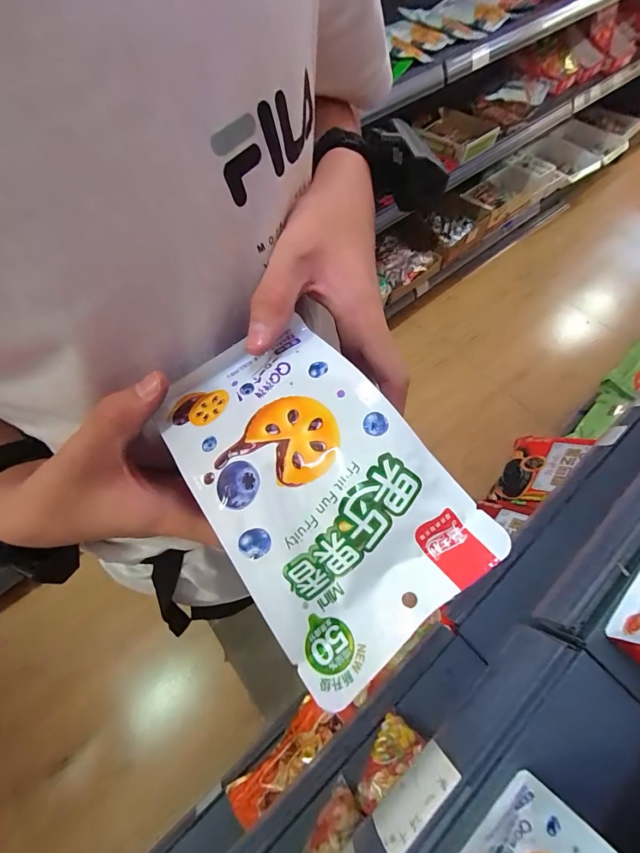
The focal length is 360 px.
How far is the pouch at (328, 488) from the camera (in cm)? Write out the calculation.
Edges: (190, 372), (419, 627)
Actual size ≈ 15.2 cm
Size in the image = √((419 − 190)² + (627 − 372)²) = 343 px
Depth = focal length × actual size / size in the image = 360 × 15.2 / 343 = 16.0 cm
